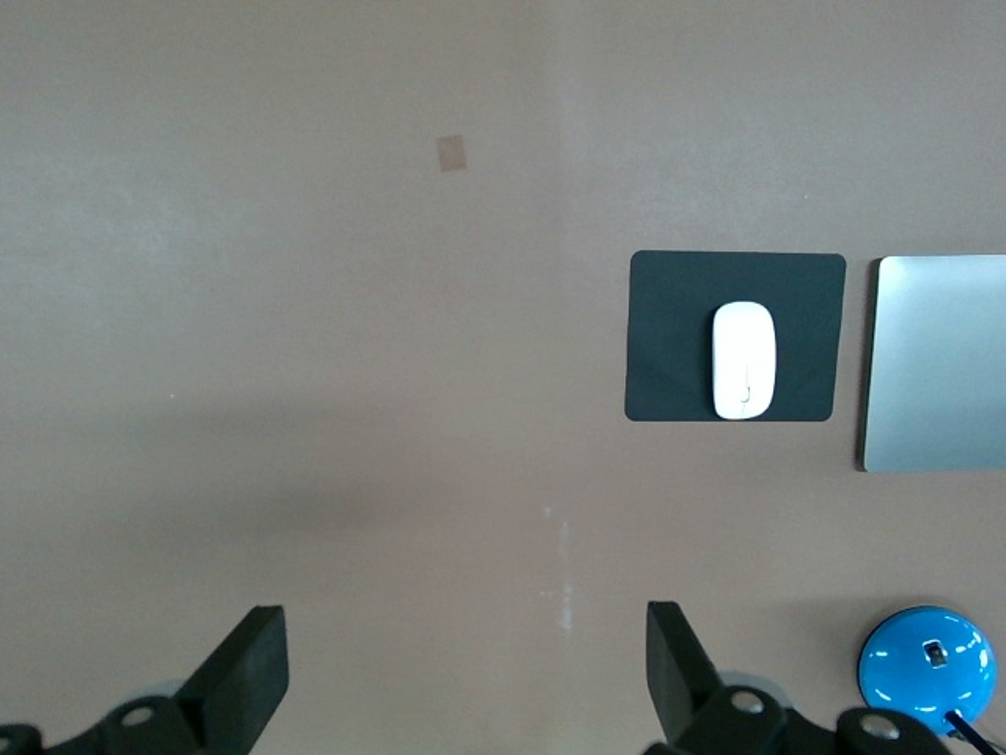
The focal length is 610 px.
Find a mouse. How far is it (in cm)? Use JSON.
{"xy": [742, 323], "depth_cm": 56.5}
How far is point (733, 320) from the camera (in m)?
0.566
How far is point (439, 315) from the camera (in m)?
0.571
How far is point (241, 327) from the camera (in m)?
0.567
